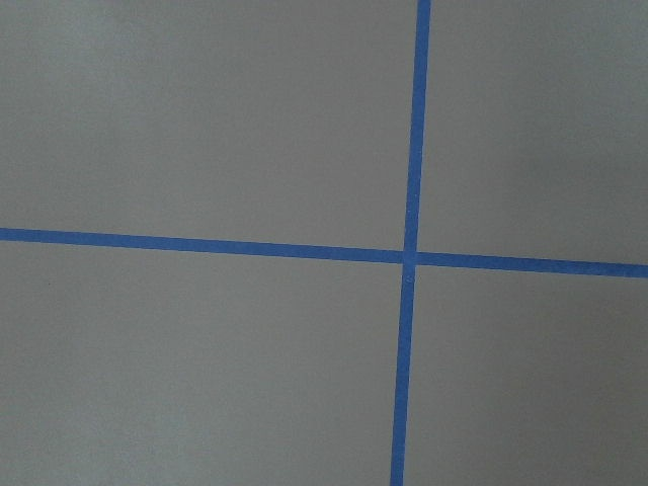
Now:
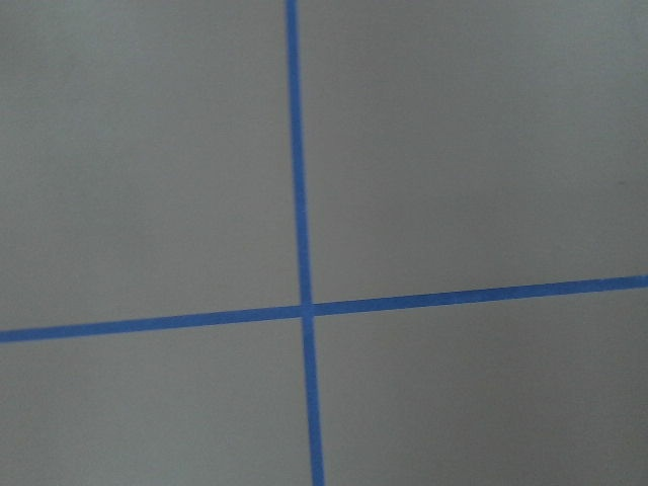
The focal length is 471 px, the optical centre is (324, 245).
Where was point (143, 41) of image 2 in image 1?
out of view
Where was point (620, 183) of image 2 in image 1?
out of view
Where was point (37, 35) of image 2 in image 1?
out of view
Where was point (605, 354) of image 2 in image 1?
out of view
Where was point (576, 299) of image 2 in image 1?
out of view
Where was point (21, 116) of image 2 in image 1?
out of view
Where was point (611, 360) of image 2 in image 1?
out of view
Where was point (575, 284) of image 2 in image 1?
out of view
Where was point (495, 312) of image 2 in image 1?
out of view
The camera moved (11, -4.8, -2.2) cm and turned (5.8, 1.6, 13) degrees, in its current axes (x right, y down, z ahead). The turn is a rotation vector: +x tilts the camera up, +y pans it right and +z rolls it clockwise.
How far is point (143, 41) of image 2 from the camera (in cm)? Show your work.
Same point in image 1: out of view, so can't triangulate
Depth by eye ≈ 41.4 cm
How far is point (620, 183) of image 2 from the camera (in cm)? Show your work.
Same point in image 1: out of view, so can't triangulate
Depth by eye ≈ 38.2 cm
